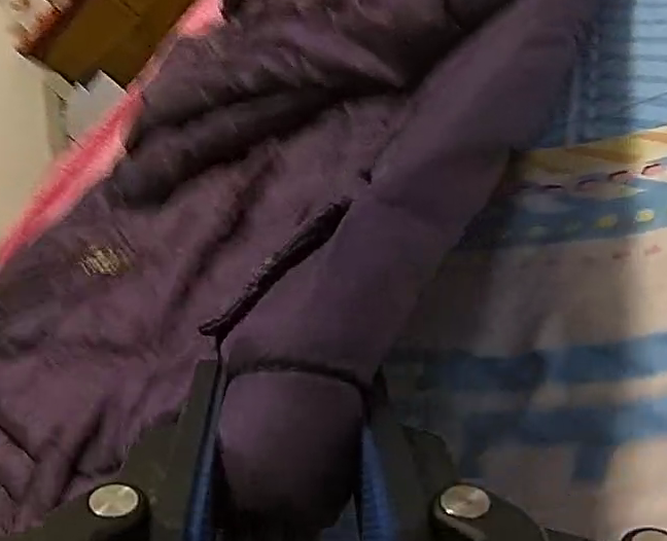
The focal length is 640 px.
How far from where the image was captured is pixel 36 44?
1.908m

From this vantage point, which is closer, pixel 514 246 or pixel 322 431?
pixel 322 431

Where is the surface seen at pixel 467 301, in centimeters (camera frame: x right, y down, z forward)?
(4.3, 1.0, 20.0)

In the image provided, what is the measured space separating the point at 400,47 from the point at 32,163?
2.030 m

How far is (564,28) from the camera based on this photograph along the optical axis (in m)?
0.191

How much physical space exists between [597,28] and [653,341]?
14.7 centimetres

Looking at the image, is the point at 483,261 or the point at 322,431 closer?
the point at 322,431

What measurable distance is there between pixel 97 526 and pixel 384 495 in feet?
0.131

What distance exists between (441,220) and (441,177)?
1.2 cm

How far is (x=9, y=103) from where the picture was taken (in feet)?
6.290

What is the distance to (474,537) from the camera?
7.6 centimetres

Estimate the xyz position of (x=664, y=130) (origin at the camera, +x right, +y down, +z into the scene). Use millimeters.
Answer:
(109, -43, 183)

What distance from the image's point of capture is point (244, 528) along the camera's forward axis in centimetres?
10.8

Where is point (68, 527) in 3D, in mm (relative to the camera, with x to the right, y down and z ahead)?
(-34, 34, 72)

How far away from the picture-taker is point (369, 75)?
259 mm

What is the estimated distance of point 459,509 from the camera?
0.081 m

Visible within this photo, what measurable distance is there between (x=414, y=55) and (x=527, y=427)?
15.7cm

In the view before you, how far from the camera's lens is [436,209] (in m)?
0.148

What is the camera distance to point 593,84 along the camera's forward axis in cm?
21.8
